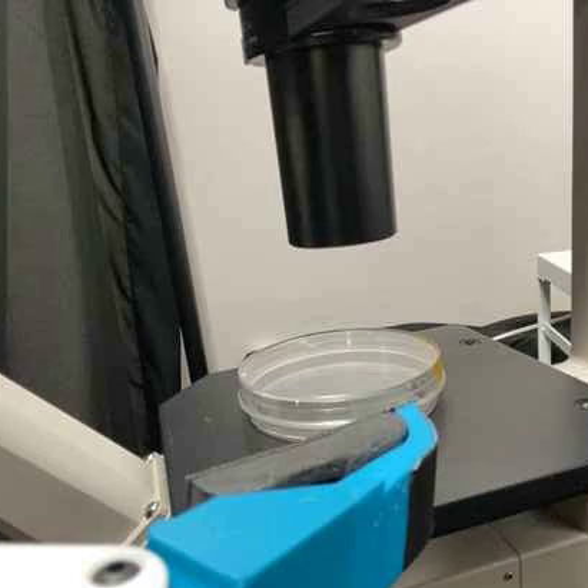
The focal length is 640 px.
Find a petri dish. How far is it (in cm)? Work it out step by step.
Pixel: (309, 385)
Edges: (239, 401), (440, 358)
Span in pixels = √((440 − 239)² + (401 − 358)²) = 206 px
Actual span ≈ 8.7 cm
Depth = focal length × actual span ÷ span in pixels = 640 × 8.7 ÷ 206 = 27.0 cm
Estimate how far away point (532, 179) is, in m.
0.970
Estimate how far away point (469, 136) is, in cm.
94.8
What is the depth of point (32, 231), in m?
0.855
